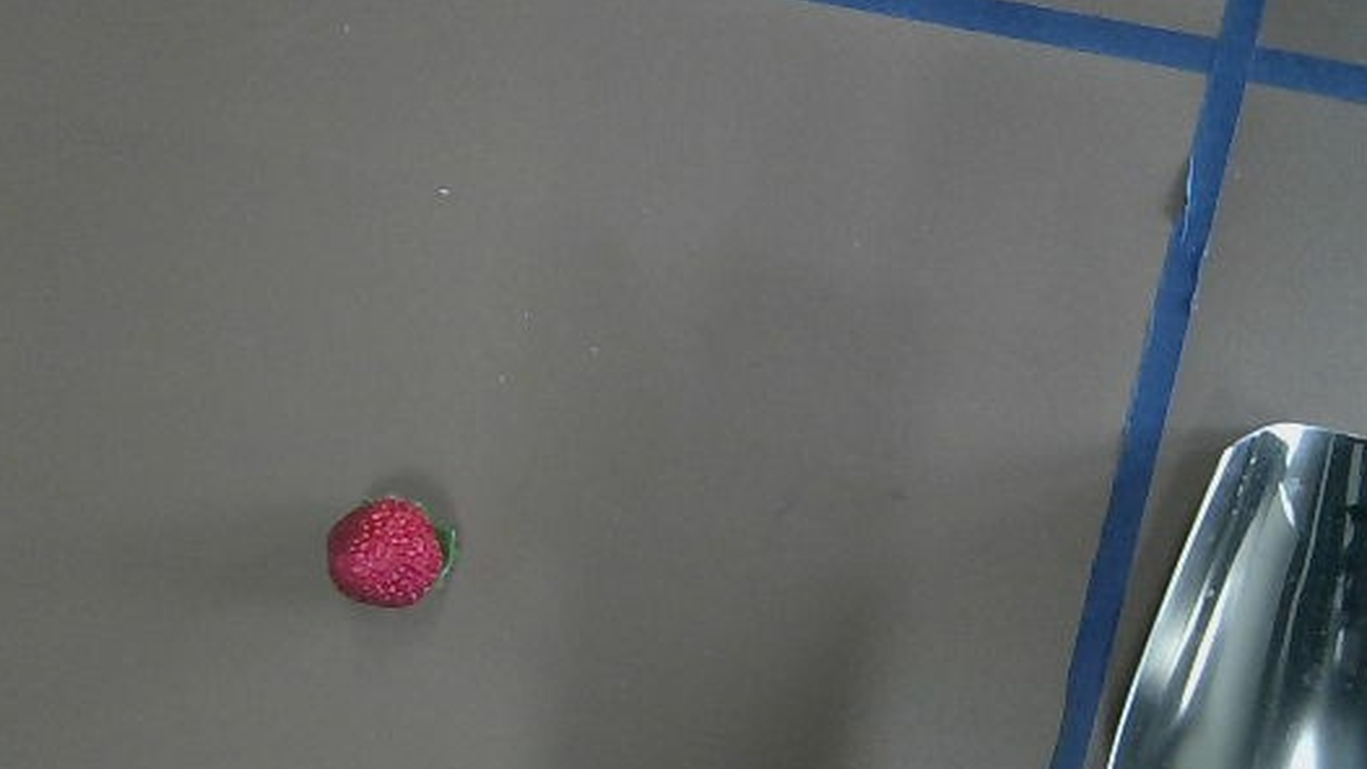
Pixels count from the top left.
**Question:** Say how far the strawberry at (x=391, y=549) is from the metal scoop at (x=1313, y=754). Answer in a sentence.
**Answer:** The segment joining the strawberry at (x=391, y=549) and the metal scoop at (x=1313, y=754) has a length of 253 millimeters.

